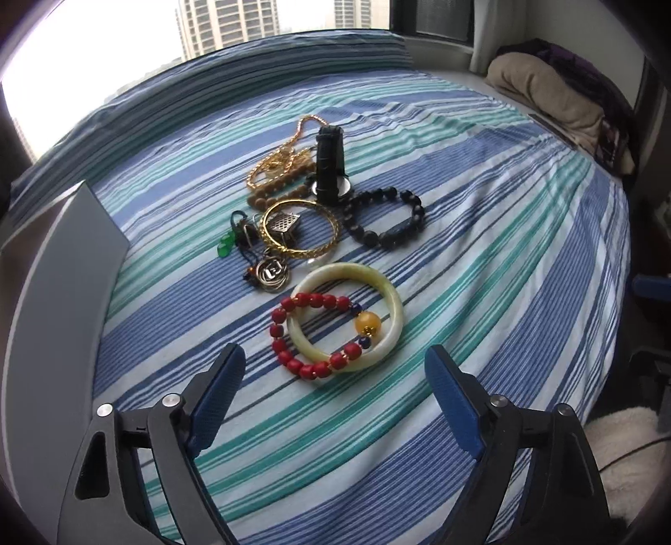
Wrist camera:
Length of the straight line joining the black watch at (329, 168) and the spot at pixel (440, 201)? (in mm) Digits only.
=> 115
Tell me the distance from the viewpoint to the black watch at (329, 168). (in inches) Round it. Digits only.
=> 8
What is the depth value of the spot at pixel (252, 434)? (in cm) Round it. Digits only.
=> 13
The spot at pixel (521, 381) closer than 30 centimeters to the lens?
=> Yep
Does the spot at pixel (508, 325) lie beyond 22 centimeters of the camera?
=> Nope
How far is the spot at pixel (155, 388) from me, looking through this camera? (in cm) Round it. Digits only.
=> 15
